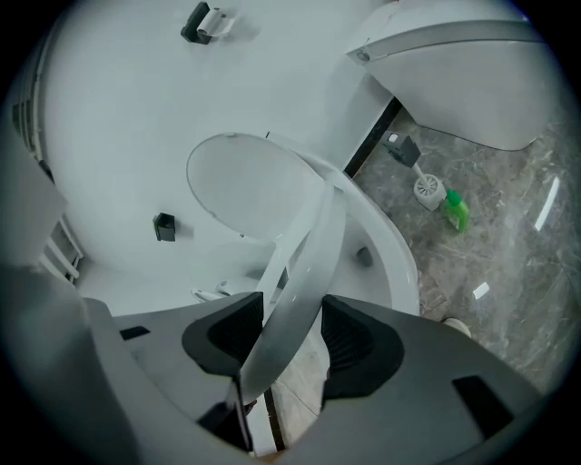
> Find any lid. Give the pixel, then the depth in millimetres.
column 245, row 187, 419 mm
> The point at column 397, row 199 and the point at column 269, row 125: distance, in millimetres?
691 mm.
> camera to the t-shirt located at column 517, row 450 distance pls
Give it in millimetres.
T-shirt not found.
